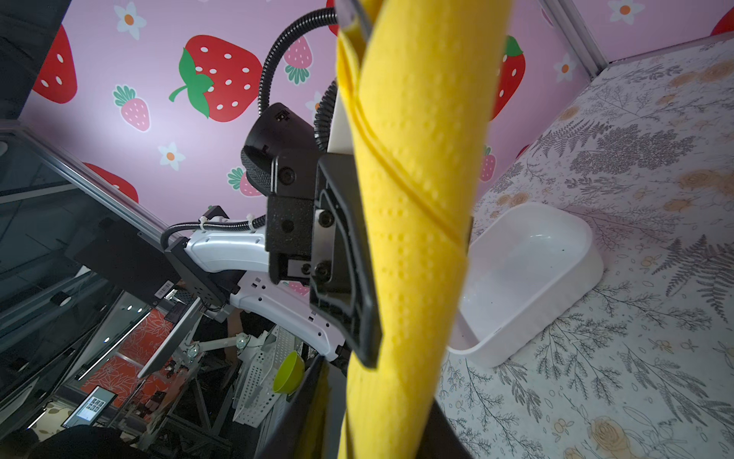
Question: How far from the camera would you say point (260, 258) is?
Answer: 11.9 inches.

Question: Calculate the distance from point (291, 91) to point (159, 215).
Answer: 18.2 inches.

Question: How far from the camera would you say point (98, 96) is?
Answer: 23.0 inches.

Question: In this picture, how far from the camera is point (317, 202)?
Answer: 4.2 inches.

Question: Tell me the distance from the viewpoint to point (88, 182).
Answer: 24.3 inches.

Question: distance camera point (291, 91)
Answer: 24.0 inches.

